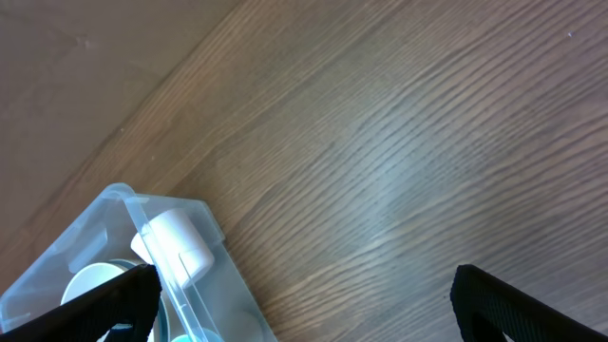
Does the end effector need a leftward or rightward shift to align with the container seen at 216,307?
The answer is left.
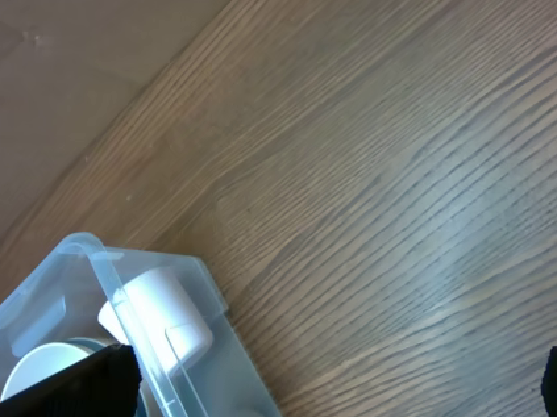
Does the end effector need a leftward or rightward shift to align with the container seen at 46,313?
The answer is left.
